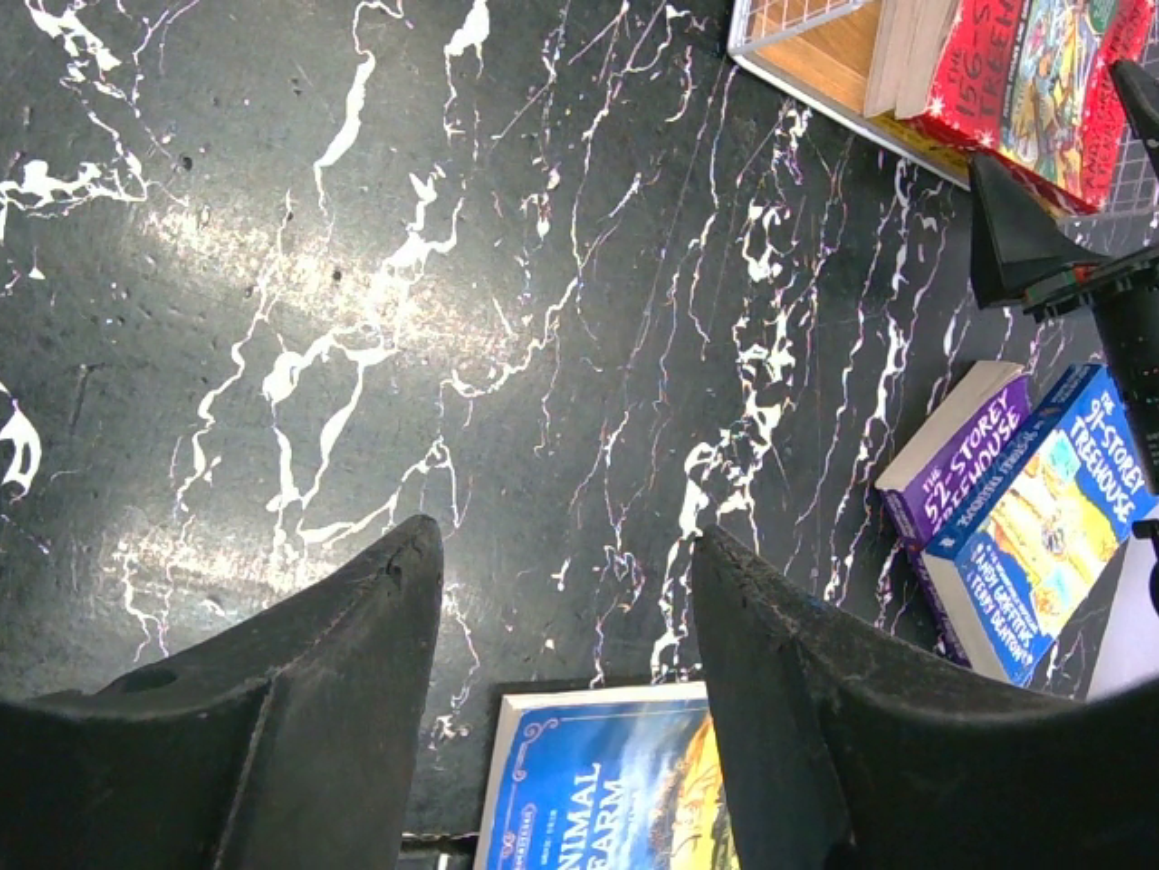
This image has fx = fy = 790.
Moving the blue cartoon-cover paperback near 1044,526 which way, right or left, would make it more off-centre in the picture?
right
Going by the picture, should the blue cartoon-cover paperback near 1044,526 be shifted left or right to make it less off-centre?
left
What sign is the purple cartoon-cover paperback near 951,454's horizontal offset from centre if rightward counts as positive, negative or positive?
positive
